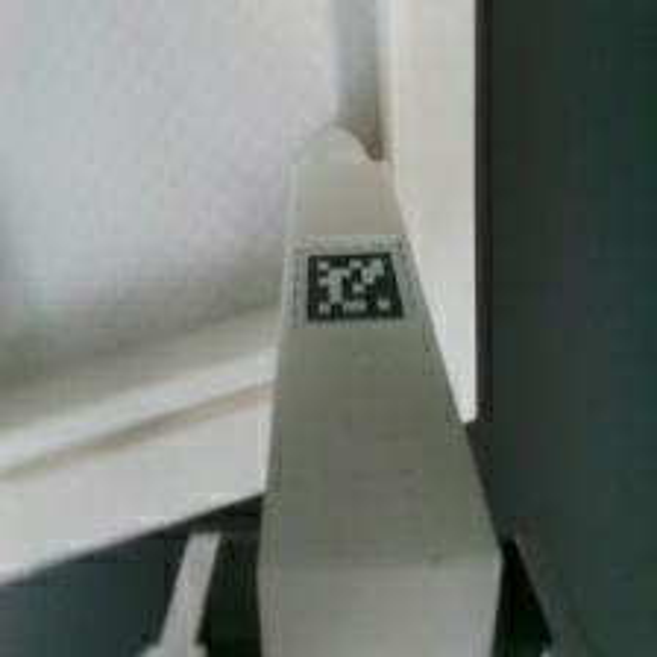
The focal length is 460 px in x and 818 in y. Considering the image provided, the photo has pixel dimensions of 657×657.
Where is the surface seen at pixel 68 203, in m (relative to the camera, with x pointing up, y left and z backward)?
(0.025, 0.099, -0.174)

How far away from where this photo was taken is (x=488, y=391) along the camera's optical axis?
20.8cm

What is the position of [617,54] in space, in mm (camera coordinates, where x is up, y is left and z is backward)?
(59, -110, -180)

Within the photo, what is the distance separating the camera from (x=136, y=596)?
216mm

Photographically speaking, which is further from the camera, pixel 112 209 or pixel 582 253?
pixel 582 253

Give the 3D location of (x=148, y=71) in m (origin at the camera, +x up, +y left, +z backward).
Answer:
(0.051, 0.066, -0.166)

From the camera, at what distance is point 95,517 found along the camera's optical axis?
0.558ft

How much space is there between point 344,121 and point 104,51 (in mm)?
86

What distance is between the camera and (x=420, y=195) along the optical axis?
158 mm

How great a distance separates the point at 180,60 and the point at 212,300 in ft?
0.171

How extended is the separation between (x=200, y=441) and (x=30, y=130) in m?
0.088

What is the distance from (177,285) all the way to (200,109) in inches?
1.59

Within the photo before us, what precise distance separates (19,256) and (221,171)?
7.9 cm

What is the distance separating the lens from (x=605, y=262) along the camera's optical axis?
200 mm

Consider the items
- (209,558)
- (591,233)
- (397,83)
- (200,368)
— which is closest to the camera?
(209,558)

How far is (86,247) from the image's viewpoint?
17.8 centimetres

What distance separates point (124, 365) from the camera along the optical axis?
7.18 inches

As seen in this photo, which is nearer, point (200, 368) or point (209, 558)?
point (209, 558)

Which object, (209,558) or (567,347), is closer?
(209,558)

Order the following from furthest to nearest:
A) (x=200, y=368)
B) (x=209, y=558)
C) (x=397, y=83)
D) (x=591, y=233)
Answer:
(x=591, y=233) > (x=200, y=368) > (x=397, y=83) > (x=209, y=558)

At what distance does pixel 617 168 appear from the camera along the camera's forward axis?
191mm

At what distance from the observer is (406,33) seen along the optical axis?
0.146 metres

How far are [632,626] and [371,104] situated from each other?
0.698 ft
